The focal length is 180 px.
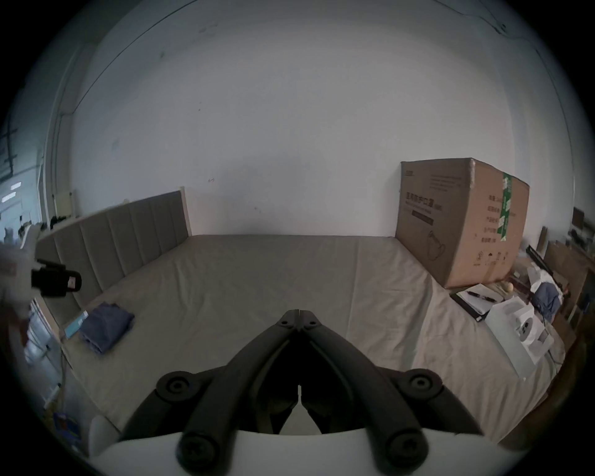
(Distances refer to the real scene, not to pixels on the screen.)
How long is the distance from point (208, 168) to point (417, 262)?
1.374 metres

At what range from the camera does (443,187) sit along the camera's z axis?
1.762 ft

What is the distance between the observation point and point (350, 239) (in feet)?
3.415

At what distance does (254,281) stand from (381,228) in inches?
33.87

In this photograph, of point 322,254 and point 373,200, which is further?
point 373,200

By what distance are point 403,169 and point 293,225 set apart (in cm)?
78.7

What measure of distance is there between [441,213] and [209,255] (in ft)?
3.652

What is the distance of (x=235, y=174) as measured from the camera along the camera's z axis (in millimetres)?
1052

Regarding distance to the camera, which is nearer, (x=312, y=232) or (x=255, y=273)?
(x=255, y=273)

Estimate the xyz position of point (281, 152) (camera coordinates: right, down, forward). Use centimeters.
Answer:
(-9.7, -51.8, 97.8)

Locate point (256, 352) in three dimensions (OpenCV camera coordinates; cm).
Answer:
(-1.7, 4.7, 6.2)

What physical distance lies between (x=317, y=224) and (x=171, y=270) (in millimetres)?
866

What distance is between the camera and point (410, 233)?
33.46 inches

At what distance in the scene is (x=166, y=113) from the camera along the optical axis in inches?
35.53

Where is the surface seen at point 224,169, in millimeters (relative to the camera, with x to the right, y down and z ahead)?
(-481, -451, 1046)

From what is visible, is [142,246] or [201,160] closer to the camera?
[142,246]

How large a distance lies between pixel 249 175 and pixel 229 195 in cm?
19.7

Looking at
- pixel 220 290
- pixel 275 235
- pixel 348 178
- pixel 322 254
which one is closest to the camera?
pixel 220 290

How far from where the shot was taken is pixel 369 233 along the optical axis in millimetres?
1085

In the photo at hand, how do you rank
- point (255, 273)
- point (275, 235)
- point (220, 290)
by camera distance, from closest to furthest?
1. point (220, 290)
2. point (255, 273)
3. point (275, 235)

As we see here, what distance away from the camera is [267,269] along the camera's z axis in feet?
2.363

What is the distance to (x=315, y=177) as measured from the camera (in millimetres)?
1009

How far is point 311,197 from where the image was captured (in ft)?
3.455
